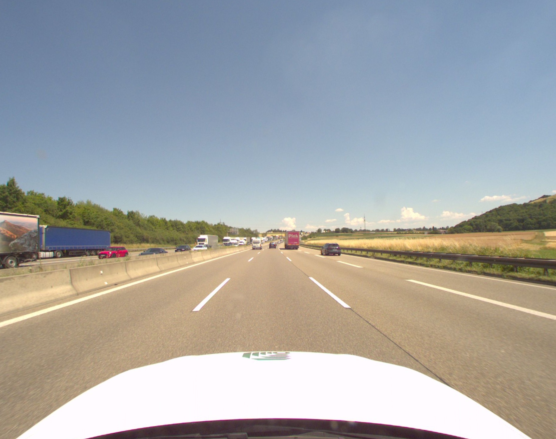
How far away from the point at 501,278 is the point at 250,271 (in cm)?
1087

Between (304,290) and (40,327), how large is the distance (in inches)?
264

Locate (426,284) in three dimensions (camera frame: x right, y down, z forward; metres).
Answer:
(5.15, 2.26, 10.32)

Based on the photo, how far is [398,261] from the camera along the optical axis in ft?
72.6

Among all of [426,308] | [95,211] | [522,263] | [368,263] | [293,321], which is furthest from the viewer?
[95,211]

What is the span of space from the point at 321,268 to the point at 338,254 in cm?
1530

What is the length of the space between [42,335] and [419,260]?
20502 millimetres

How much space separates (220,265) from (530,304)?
16192mm

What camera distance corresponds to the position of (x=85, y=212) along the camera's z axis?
64.9 metres

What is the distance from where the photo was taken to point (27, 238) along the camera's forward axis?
20.8m

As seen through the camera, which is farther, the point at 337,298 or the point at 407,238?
the point at 407,238

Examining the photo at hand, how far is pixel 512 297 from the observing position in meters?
7.87

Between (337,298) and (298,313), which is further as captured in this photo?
(337,298)

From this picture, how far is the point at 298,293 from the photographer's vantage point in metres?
8.54

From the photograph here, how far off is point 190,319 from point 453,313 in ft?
18.0

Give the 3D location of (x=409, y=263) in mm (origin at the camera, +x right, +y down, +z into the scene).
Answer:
(9014, 2998, 20501)

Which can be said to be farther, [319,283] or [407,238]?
[407,238]

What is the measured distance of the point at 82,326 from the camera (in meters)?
5.15

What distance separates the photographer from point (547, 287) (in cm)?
977

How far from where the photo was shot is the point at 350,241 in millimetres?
52942

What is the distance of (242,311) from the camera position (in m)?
6.32

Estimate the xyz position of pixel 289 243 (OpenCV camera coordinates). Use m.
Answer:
(2.34, 5.18, 61.94)

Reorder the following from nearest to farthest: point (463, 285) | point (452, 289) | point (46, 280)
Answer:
point (46, 280)
point (452, 289)
point (463, 285)
